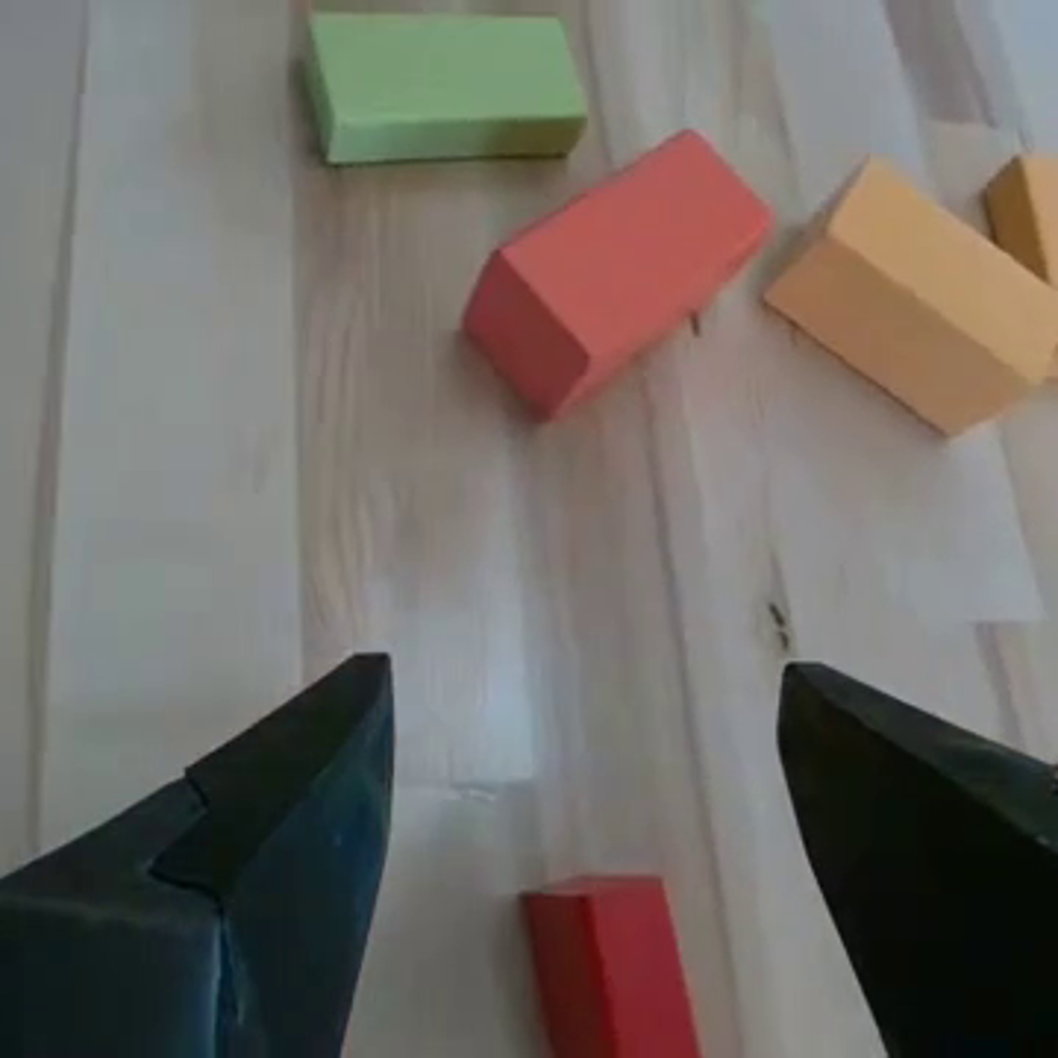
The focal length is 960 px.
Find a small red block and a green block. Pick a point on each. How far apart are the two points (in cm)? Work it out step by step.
Small red block: at (603, 962), depth ≈ 14.7 cm
Green block: at (445, 86), depth ≈ 21.0 cm
Gap across the image ≈ 16.8 cm
Depth gap = 21.0 - 14.7 = 6.3 cm
Distance = sqrt(gap across the image^2 + depth gap^2) = sqrt(16.8^2 + 6.3^2) = 17.9 cm
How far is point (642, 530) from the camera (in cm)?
20.5
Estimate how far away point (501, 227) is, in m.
0.22
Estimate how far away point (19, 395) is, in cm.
17.8
